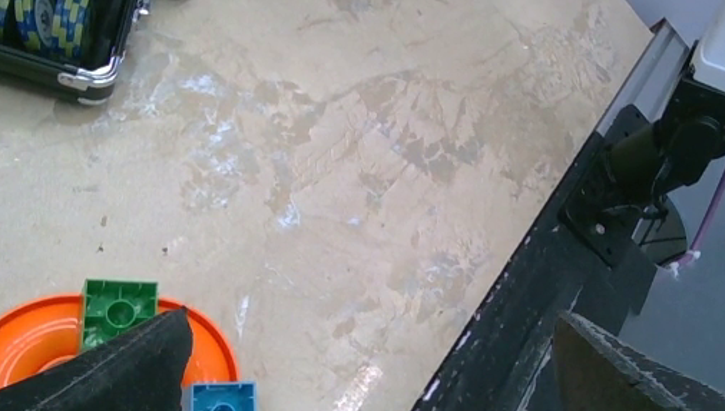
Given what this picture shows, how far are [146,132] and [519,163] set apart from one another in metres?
0.302

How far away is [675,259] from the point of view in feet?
1.857

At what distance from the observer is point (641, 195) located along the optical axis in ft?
1.730

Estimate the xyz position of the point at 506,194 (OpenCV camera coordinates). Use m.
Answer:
(0.119, -0.009, 0.502)

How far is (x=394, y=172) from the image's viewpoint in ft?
1.481

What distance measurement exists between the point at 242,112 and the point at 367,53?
12.5 centimetres

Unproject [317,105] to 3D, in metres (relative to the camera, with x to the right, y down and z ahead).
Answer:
(-0.031, -0.071, 0.441)

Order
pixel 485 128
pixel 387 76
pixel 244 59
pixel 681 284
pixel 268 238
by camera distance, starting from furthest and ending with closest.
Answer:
pixel 681 284 > pixel 485 128 > pixel 387 76 > pixel 244 59 > pixel 268 238

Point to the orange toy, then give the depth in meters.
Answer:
(23,332), 0.294 meters

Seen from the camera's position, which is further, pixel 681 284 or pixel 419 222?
pixel 681 284

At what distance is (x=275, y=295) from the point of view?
37.1 centimetres

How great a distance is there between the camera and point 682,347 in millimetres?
524

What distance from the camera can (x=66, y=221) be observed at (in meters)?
0.331

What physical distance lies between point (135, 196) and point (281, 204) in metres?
0.087

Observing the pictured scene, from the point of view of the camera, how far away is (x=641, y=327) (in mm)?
509

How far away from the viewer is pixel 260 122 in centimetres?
41.3

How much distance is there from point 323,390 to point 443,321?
10.3 cm

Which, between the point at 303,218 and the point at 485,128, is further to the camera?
the point at 485,128
